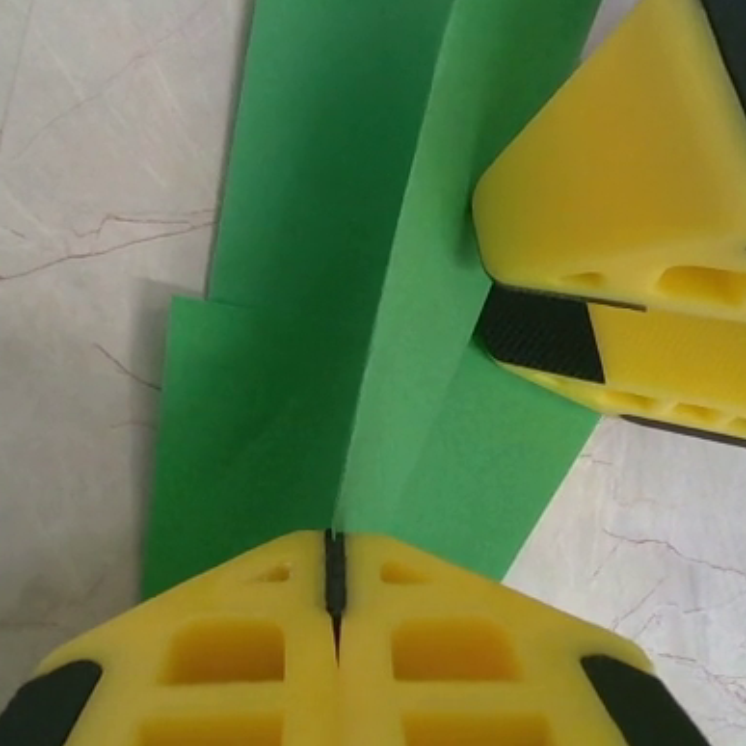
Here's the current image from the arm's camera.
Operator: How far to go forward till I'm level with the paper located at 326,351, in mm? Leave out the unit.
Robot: 34
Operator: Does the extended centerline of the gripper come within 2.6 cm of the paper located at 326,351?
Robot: yes
